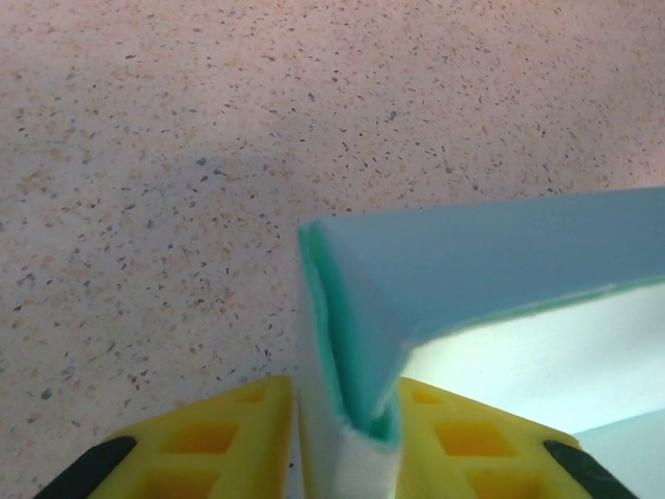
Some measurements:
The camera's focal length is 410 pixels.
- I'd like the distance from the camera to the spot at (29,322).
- approximately 146 mm
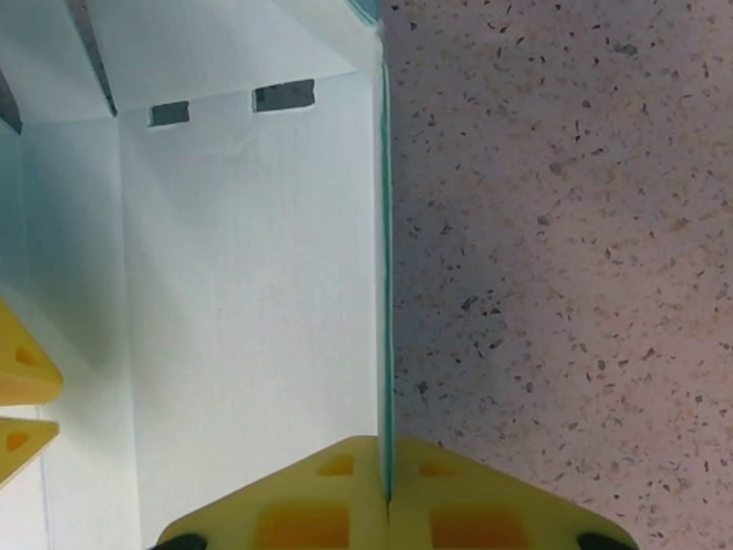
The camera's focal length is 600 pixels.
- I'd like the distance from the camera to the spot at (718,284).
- approximately 190 mm
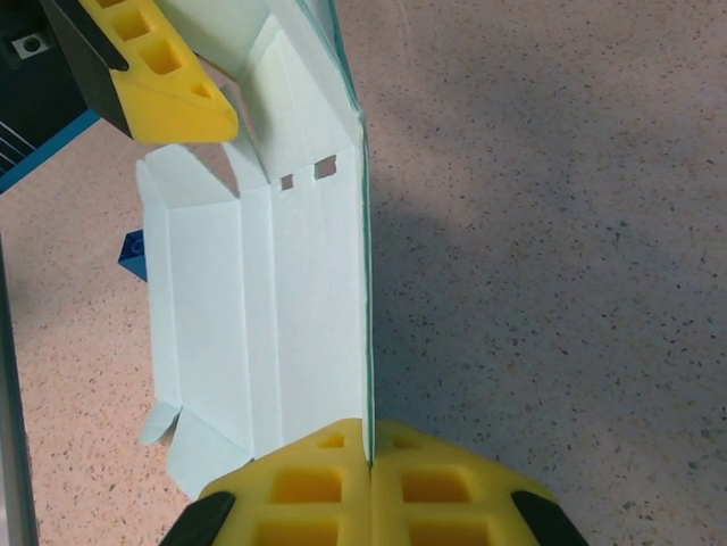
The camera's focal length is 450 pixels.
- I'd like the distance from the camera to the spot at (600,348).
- approximately 253 mm
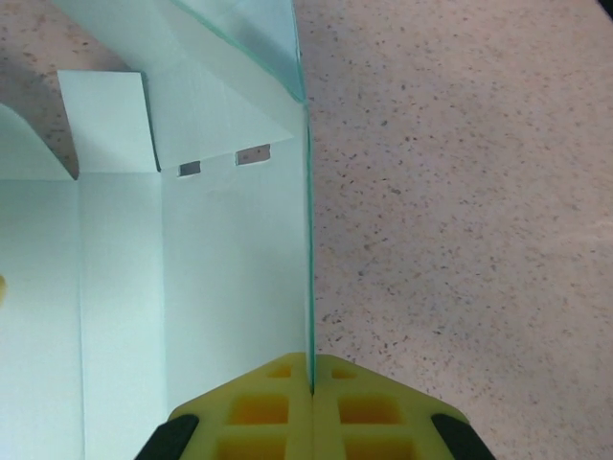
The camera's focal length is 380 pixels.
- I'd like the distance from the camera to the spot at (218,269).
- approximately 151 mm
